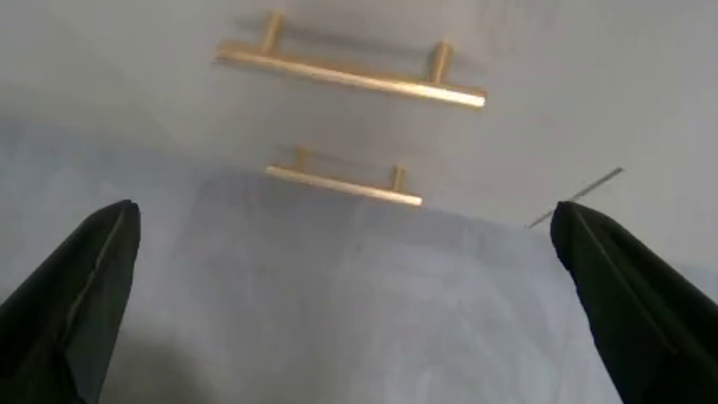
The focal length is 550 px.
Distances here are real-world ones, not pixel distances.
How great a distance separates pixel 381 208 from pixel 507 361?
0.776ft

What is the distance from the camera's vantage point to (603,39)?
0.26 meters

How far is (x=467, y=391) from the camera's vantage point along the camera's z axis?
0.64m

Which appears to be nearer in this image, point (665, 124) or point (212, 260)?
point (665, 124)

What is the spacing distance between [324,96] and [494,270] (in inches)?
15.43

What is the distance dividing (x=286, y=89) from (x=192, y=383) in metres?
0.43

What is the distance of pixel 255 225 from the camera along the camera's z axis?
27.14 inches

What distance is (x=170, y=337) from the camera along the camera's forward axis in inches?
25.67

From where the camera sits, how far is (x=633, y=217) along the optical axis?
474 millimetres

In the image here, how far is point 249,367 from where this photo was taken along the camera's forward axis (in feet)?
2.11

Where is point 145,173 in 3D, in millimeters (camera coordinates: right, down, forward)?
(-285, -38, 704)

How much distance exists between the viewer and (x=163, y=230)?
2.250 ft

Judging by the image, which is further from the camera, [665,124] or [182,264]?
[182,264]

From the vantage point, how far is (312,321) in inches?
25.93

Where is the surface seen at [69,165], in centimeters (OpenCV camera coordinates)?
(-39.1, -5.0, 70.4)

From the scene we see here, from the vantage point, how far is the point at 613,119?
1.080 feet

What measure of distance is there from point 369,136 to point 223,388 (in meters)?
0.39

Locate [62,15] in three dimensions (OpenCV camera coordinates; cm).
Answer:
(-18.4, -11.6, 32.7)

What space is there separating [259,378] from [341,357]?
10.2 centimetres

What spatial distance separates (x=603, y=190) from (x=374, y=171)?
0.590ft

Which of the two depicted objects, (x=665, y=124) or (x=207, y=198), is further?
(x=207, y=198)
